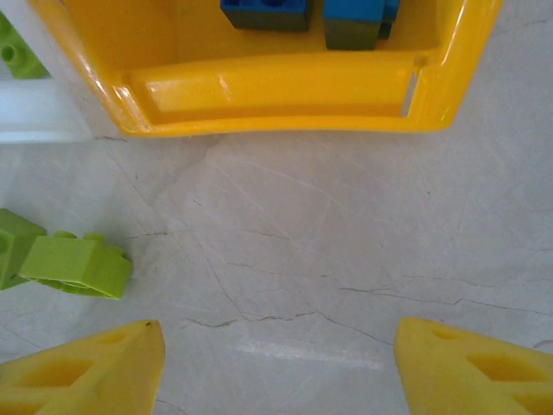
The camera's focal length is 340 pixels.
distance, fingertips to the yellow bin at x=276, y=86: 76 millimetres
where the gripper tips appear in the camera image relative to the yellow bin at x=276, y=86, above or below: below
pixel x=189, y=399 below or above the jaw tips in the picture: below
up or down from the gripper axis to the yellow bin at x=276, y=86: up
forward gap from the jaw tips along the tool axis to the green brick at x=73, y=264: 51 millimetres
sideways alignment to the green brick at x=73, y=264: 87 millimetres left
